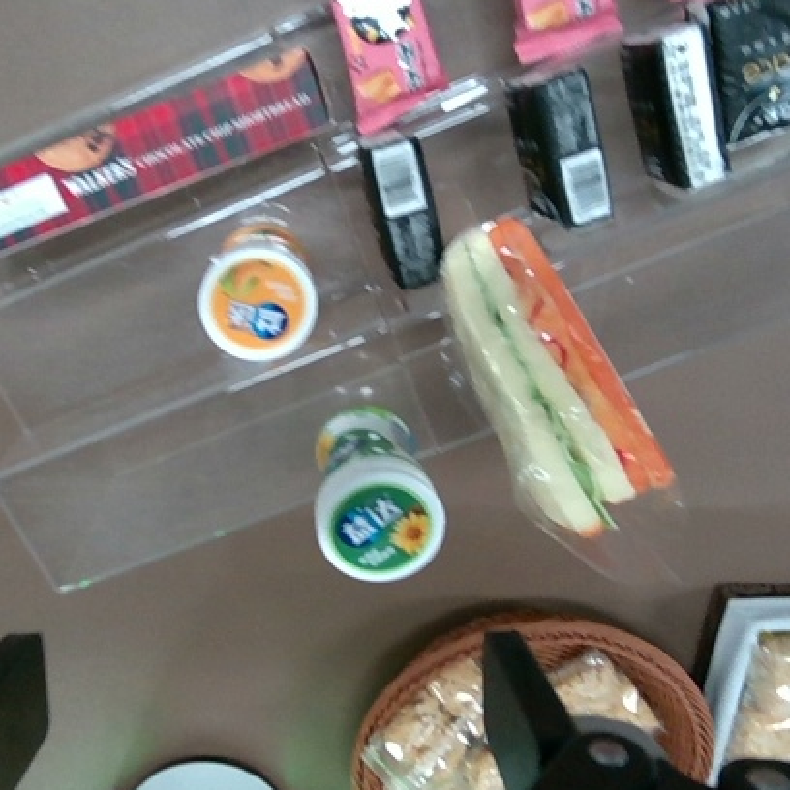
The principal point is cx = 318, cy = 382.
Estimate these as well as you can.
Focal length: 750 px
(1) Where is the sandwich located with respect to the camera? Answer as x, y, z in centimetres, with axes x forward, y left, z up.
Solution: [30.3, -10.8, -2.9]
